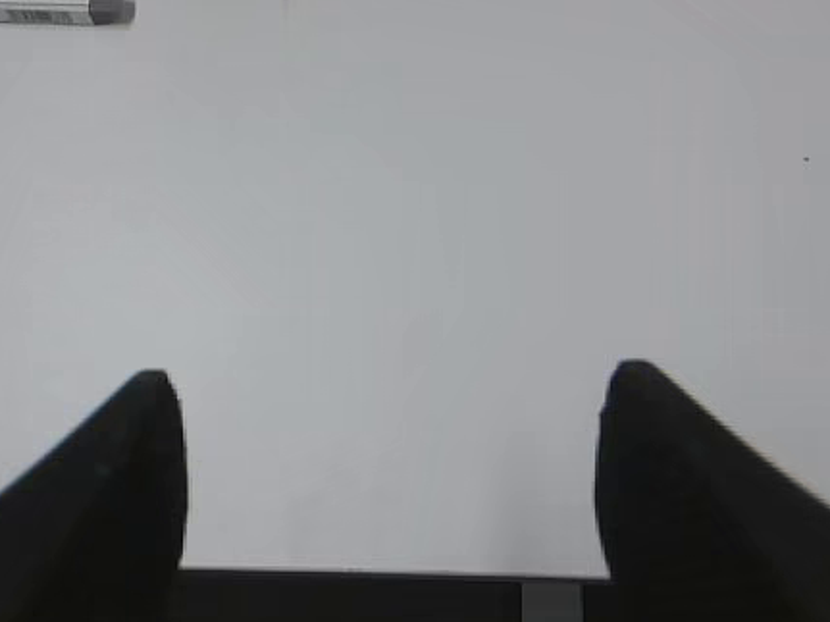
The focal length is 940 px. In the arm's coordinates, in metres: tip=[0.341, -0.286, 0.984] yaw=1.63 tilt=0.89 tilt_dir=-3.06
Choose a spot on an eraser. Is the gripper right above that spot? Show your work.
Eraser: pixel (2, 2)
Where the gripper would land: (404, 603)
Offset right in the image ≈ -0.162 m
Offset up in the image ≈ 0.231 m
Image right, in the arm's axes = (cos(yaw), sin(yaw)) = (cos(1.63), sin(1.63)) = (-0.059, 0.998)
Image up, in the arm's axes = (-sin(yaw), cos(yaw)) = (-0.998, -0.059)
Move = offset right × image right + offset up × image up = -0.162 × (-0.059, 0.998) + 0.231 × (-0.998, -0.059) = (-0.221, -0.175) m
Target = tip + move = (0.341, -0.286) + (-0.221, -0.175) = (0.120, -0.461) m
Length of the move = √((-0.221)² + (-0.175)²) = 0.282 m
Lined up (within 0.02 m)? 0.282 ≥ 0.02, so no
